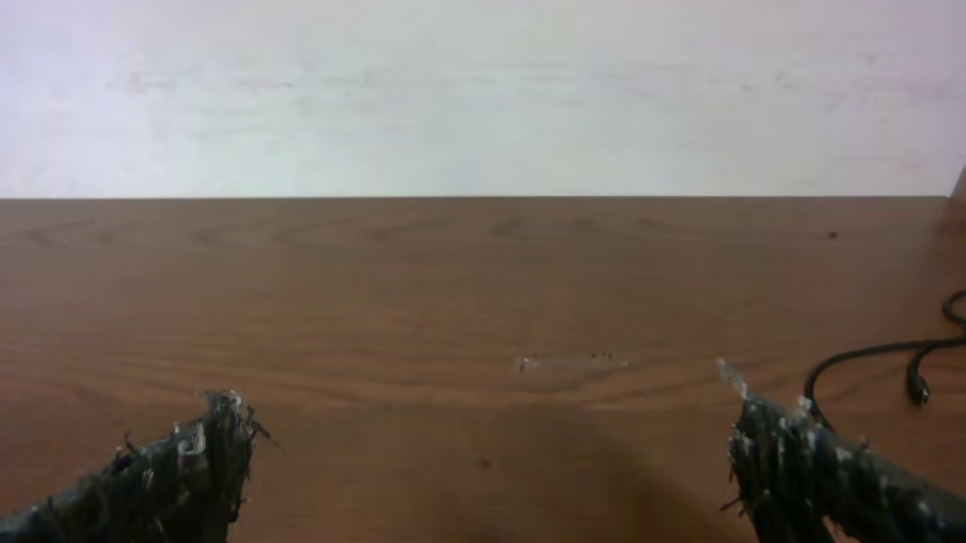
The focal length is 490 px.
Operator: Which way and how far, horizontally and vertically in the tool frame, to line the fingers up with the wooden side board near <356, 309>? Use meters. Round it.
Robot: Left: 0.11 meters, then down: 0.13 meters
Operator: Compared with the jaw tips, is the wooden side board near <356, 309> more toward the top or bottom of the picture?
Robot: Top
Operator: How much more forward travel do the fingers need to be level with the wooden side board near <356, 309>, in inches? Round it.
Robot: 12 inches
